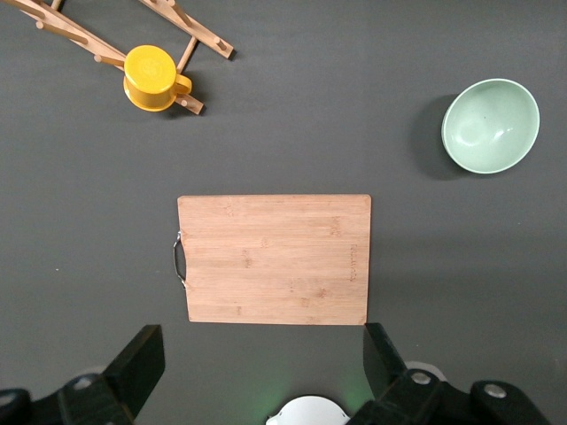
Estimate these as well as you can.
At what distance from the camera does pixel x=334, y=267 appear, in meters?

The distance between the lens and pixel x=334, y=267 is 0.606 m.

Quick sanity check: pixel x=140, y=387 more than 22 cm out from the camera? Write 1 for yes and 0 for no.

0

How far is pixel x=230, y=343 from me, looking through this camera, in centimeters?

From the lens, pixel x=230, y=343 is about 66.5 cm away.

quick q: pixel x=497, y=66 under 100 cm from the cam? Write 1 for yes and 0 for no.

1

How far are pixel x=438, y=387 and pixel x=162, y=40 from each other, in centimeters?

Pixel x=438, y=387 and pixel x=162, y=40 are 61.7 cm apart.

